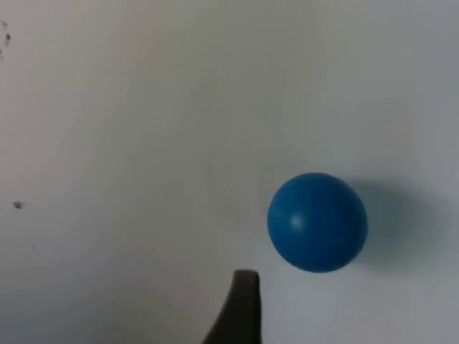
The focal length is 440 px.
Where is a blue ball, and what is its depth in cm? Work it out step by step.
Pixel: (318, 229)
Endpoints: (267, 222), (366, 222)
Span in the image = 366 - 267 = 99 px
True span ≈ 4.1 cm
Depth = focal length * true span / span in the image = 440 * 4.1 / 99 = 18.2 cm
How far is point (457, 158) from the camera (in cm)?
21.6
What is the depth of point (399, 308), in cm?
22.2
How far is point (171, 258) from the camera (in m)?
0.221
